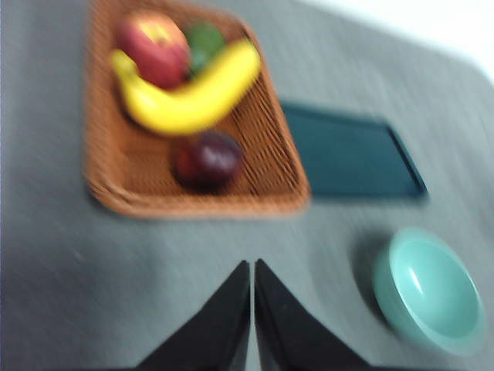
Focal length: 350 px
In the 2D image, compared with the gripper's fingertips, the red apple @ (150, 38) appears higher.
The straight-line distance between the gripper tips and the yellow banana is 249 mm.
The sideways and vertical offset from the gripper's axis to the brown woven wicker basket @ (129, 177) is 114 mm left and 34 mm down.
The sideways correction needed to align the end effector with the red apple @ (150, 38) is 99 mm left.
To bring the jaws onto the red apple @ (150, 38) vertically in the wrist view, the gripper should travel 85 mm up.
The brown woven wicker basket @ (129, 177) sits 231 mm from the gripper's fingertips.
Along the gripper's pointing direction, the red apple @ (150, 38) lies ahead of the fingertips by 259 mm.
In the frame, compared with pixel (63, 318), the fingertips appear higher.
